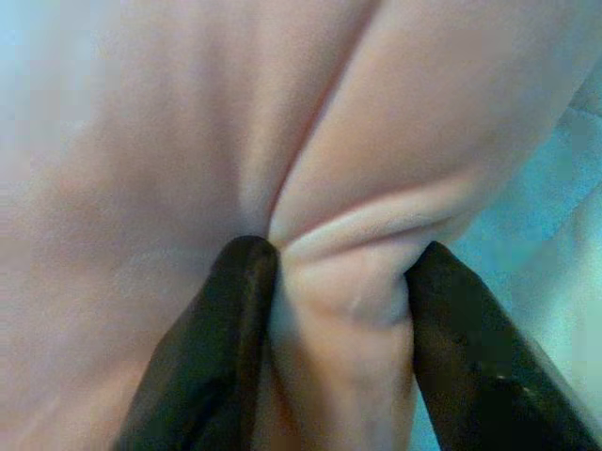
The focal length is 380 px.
Prompt: For this image, is the spot at 145,241 less than 20 cm away from the camera? (yes/no)
Response: Yes.

Prompt: Which is farther out, the spot at 126,379 or the spot at 537,216?
Response: Farther: the spot at 537,216

Prompt: Work out how far the spot at 531,115 is from the camera's viewpoint.
Response: Estimated at 7.2 cm.

